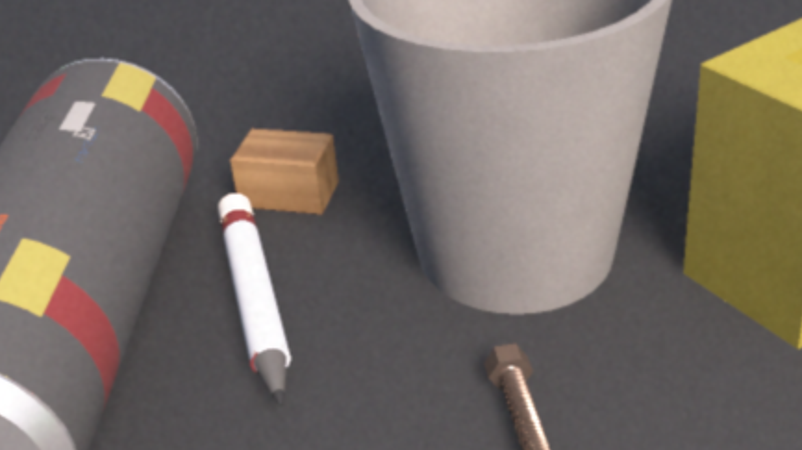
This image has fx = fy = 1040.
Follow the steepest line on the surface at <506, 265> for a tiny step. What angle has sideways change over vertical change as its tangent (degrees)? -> 8°.
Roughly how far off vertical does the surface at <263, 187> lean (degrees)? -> 0°.
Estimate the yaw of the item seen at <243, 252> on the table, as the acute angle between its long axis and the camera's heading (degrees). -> 12°.
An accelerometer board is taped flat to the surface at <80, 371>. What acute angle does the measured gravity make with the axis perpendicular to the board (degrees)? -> 74°.
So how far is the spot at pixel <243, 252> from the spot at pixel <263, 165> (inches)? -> 1.3in.
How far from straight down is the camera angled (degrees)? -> 53°.
